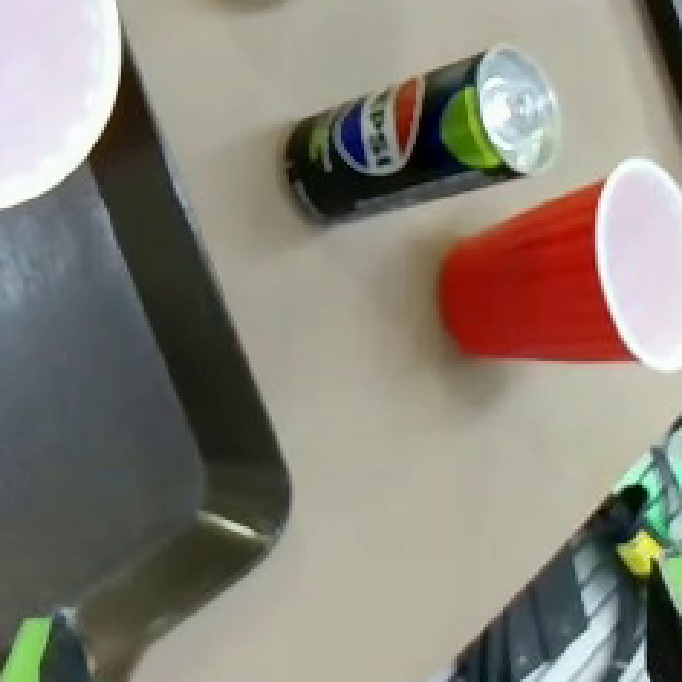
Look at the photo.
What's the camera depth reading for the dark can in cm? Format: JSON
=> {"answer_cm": 40.8}
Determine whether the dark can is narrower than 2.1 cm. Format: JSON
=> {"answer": false}
